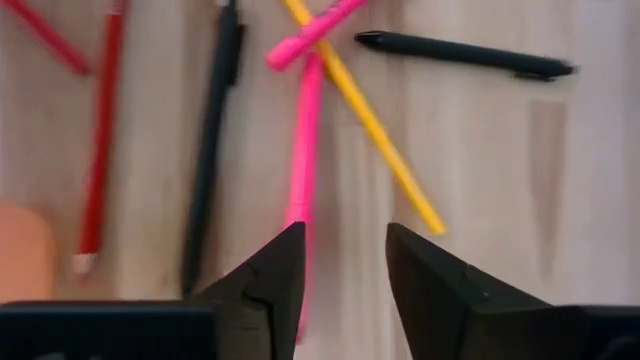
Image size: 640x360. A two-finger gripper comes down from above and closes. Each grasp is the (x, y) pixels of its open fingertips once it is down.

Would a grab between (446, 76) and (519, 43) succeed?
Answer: No

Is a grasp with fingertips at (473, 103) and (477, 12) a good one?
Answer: Yes

